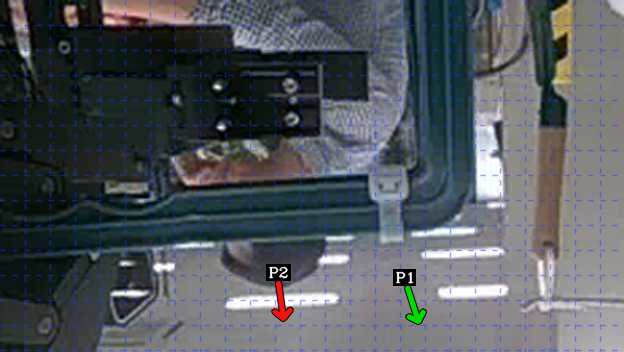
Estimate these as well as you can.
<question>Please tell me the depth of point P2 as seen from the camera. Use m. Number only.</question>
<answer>3.92</answer>
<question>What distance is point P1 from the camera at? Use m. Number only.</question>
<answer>3.71</answer>
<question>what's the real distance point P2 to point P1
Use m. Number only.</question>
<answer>0.90</answer>
